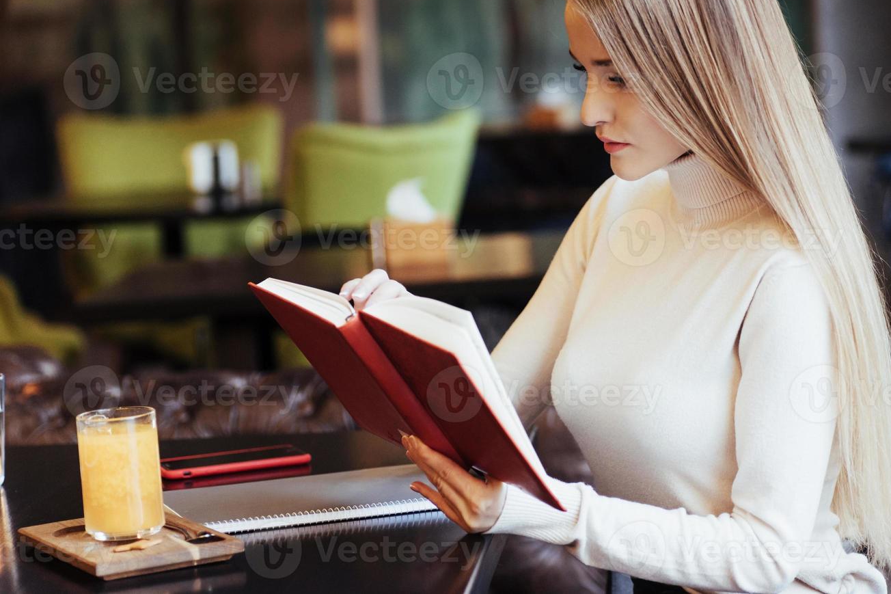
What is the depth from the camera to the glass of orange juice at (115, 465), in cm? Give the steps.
Edges: (114, 407), (126, 540)
Actual size across the view ≈ 10.8 cm
Size in the image = √((126 − 114)² + (540 − 407)²) = 134 px
Focal length ≈ 2510 px
Distance = focal length × actual size / size in the image = 2510 × 10.8 / 134 = 202.3 cm
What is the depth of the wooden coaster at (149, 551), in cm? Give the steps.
Edges: (17, 533), (243, 550)
Actual size across the view ≈ 18.1 cm
Size in the image = √((243 − 17)² + (550 − 533)²) = 227 px
Distance = focal length × actual size / size in the image = 2510 × 18.1 / 227 = 200.1 cm
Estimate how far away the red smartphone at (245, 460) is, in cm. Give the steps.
Edges: (160, 470), (309, 453)
Actual size across the view ≈ 13.6 cm
Size in the image = √((309 − 160)² + (470 − 453)²) = 150 px
Distance = focal length × actual size / size in the image = 2510 × 13.6 / 150 = 227.6 cm
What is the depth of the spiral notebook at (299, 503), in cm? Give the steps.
Edges: (166, 507), (426, 479)
Actual size across the view ≈ 22.4 cm
Size in the image = √((426 − 166)² + (507 − 479)²) = 262 px
Distance = focal length × actual size / size in the image = 2510 × 22.4 / 262 = 214.6 cm
